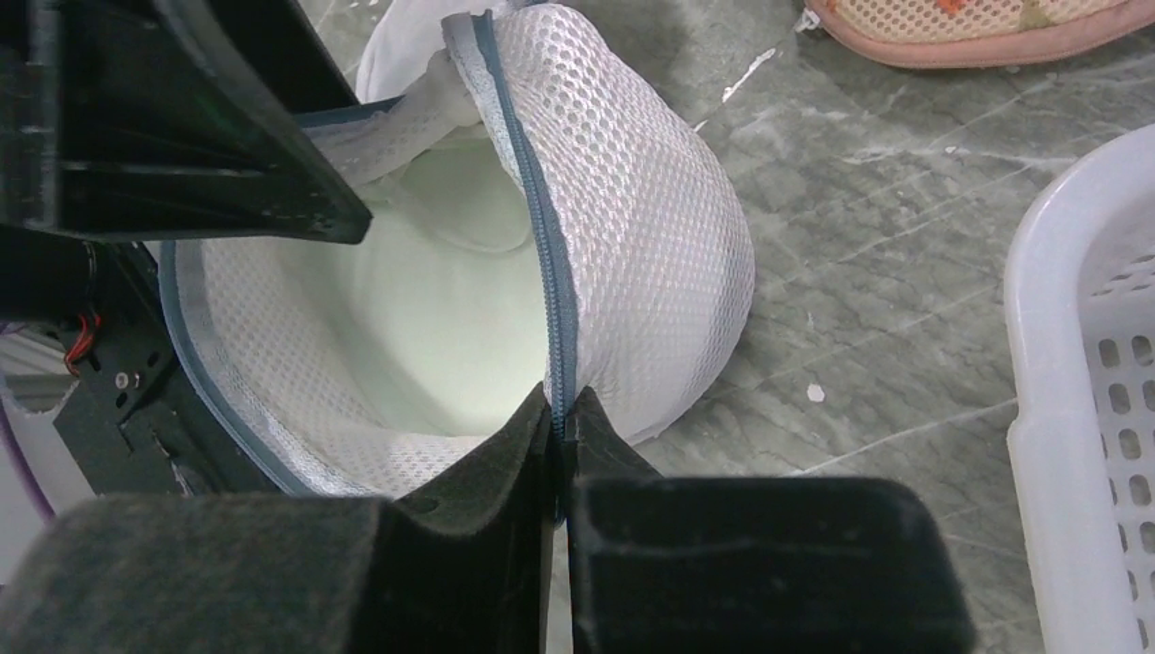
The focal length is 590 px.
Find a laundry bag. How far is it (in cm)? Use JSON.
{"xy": [546, 269], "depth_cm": 13.2}
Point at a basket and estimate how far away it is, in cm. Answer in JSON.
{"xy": [1080, 265], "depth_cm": 13.1}
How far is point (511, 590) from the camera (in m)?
0.061
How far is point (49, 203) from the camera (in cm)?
13.6
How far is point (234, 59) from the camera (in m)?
0.136
